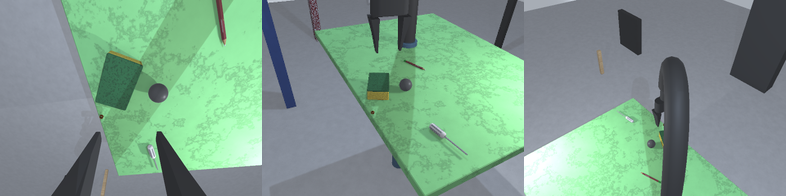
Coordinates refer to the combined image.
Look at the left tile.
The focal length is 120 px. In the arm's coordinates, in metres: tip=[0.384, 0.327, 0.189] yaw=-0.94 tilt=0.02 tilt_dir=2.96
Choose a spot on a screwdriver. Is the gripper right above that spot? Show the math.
Screwdriver: pixel (151, 153)
Going straight down, the gripper lands at: (129, 94)
Error right in the picture: about 0.069 m
Error up in the picture: about -0.215 m
Picture right, in the arm's axes = (cos(yaw), sin(yaw)) = (cos(-0.94), sin(-0.94)) = (0.590, -0.808)
Picture up, in the arm's axes = (-sin(yaw), cos(yaw)) = (0.808, 0.590)
Move = error right * picture right + error up * picture up = 0.069 * (0.590, -0.808) + (-0.215) * (0.808, 0.590) = (-0.133, -0.183) m
New position = tip + move = (0.384, 0.327) + (-0.133, -0.183) = (0.251, 0.144) m
Length of the move = sqrt((-0.133)^2 + (-0.183)^2) = 0.226 m
Lined up (within 0.02 m)? 0.226 >= 0.02, so no
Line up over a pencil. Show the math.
Pencil: pixel (221, 20)
Going straight down, the gripper lands at: (129, 94)
Error right in the picture: about 0.160 m
Error up in the picture: about 0.128 m
Picture right, in the arm's axes = (cos(yaw), sin(yaw)) = (cos(-0.94), sin(-0.94)) = (0.590, -0.808)
Picture up, in the arm's axes = (-sin(yaw), cos(yaw)) = (0.808, 0.590)
Move = error right * picture right + error up * picture up = 0.160 * (0.590, -0.808) + 0.128 * (0.808, 0.590) = (0.198, -0.054) m
New position = tip + move = (0.384, 0.327) + (0.198, -0.054) = (0.582, 0.273) m
Length of the move = sqrt(0.198^2 + (-0.054)^2) = 0.205 m
Lined up already (within 0.02 m)? 0.205 >= 0.02, so no
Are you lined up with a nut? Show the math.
Nut: pixel (101, 115)
Going straight down, the gripper lands at: (129, 94)
Error right in the picture: about -0.075 m
Error up in the picture: about -0.080 m
Picture right, in the arm's axes = (cos(yaw), sin(yaw)) = (cos(-0.94), sin(-0.94)) = (0.590, -0.808)
Picture up, in the arm's axes = (-sin(yaw), cos(yaw)) = (0.808, 0.590)
Move = error right * picture right + error up * picture up = -0.075 * (0.590, -0.808) + (-0.080) * (0.808, 0.590) = (-0.109, 0.013) m
New position = tip + move = (0.384, 0.327) + (-0.109, 0.013) = (0.275, 0.340) m
Length of the move = sqrt((-0.109)^2 + 0.013^2) = 0.110 m
Lined up (within 0.02 m)? 0.110 >= 0.02, so no
